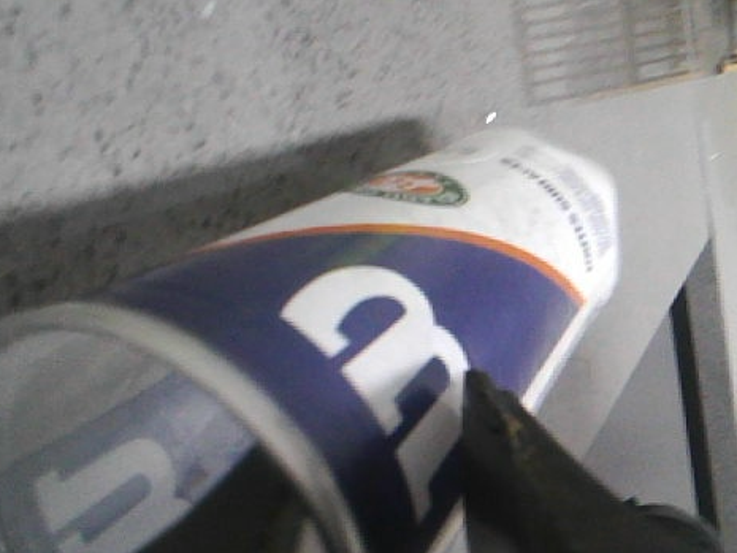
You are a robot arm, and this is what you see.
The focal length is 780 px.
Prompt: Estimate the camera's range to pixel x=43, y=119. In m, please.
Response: 0.15 m

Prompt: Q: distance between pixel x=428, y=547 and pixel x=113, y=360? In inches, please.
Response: 3 in

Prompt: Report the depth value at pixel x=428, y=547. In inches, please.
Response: 4 in

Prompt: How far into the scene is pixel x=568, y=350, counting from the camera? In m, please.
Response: 0.17 m

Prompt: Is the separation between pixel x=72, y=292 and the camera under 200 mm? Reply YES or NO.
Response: YES

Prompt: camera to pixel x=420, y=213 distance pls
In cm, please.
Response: 14 cm

